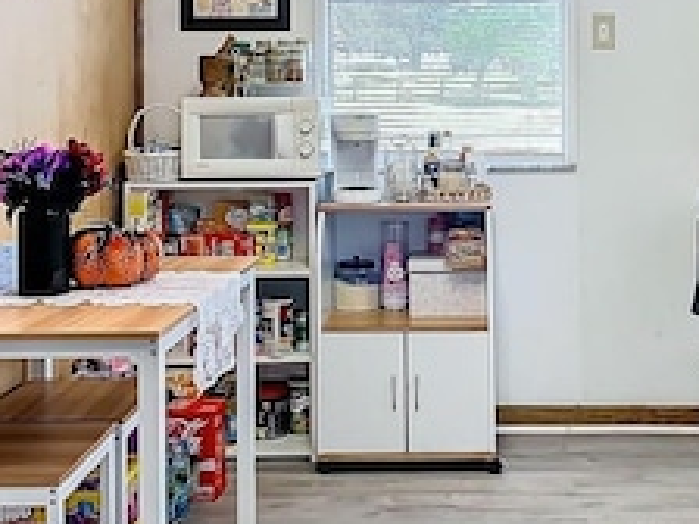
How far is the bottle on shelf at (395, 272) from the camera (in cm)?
404.7
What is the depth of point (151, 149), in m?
3.906
